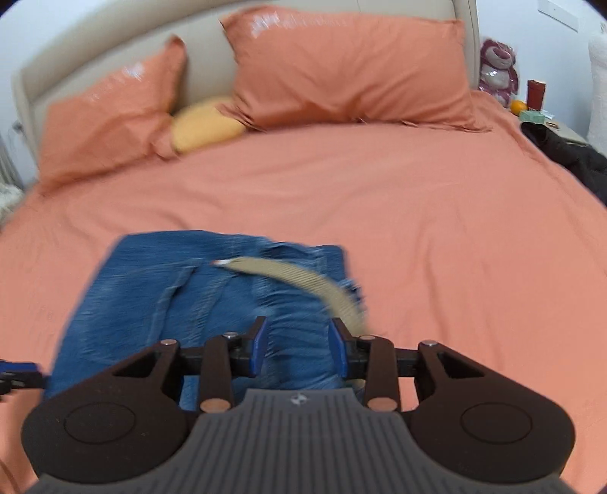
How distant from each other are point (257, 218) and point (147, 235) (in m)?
0.149

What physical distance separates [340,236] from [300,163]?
0.212 m

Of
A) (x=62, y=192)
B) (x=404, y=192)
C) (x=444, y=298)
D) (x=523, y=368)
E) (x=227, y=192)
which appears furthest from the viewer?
(x=62, y=192)

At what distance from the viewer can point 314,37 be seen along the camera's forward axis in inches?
20.98

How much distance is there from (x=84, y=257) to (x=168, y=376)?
0.482 metres

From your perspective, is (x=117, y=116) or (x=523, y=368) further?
(x=117, y=116)

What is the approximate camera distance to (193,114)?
2.231 ft

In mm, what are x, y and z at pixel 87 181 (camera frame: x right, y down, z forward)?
(-664, -239, 669)

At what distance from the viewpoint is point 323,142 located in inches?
21.04

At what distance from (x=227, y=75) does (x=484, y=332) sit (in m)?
0.896

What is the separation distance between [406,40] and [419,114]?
21.1 cm

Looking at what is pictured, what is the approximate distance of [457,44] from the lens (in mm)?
524

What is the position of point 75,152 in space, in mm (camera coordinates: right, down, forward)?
(-695, -326, 617)

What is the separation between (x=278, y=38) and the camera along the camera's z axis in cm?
54.8

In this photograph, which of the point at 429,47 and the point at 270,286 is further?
the point at 429,47

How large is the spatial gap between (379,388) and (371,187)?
0.367 metres

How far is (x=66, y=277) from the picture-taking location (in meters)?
0.368

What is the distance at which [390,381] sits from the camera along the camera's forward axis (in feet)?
0.218

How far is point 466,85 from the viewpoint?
0.523m

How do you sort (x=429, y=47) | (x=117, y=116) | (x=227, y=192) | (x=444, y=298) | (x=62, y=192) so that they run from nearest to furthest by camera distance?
1. (x=444, y=298)
2. (x=227, y=192)
3. (x=429, y=47)
4. (x=117, y=116)
5. (x=62, y=192)

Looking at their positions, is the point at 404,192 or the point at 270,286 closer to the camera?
the point at 270,286

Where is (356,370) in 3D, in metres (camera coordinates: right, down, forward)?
(0.019, 0.038, 0.088)

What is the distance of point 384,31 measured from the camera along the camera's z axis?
0.515 m
